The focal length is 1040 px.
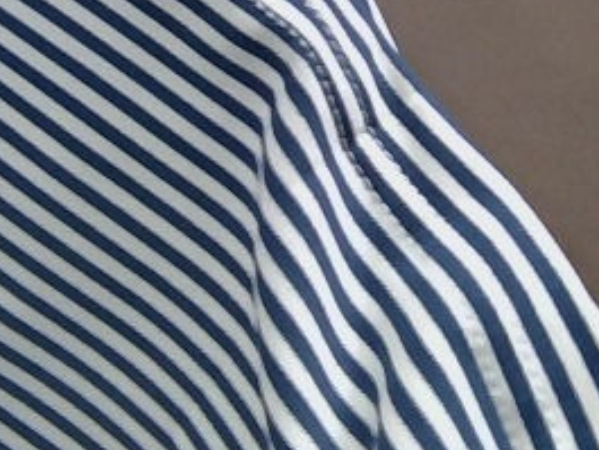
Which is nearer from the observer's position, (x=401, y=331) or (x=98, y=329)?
(x=401, y=331)

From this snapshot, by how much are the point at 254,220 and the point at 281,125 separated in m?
0.020

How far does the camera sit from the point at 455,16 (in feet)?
0.686

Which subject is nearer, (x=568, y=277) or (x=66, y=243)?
(x=568, y=277)

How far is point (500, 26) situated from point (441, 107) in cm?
2.1

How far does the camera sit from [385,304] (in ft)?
0.627

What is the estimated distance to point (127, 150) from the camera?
0.699ft

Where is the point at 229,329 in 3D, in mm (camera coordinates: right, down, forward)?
(-14, 21, 212)

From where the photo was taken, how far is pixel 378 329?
19.0cm

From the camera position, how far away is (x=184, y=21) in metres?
0.206

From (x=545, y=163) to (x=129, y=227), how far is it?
3.37 inches

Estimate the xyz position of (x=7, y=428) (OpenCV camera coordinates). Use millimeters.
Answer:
(-62, 43, 228)

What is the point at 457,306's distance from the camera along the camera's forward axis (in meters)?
0.190

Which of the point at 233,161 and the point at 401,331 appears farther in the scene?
the point at 233,161

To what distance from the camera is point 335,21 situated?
20.3cm

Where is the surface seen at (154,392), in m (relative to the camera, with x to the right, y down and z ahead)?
(-0.030, 0.035, 0.220)

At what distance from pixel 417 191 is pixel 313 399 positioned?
0.043 m

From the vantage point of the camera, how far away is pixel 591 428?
0.624ft

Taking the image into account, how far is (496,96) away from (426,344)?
55mm

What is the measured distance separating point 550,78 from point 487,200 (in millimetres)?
30

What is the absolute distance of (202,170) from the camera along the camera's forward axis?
0.212 meters
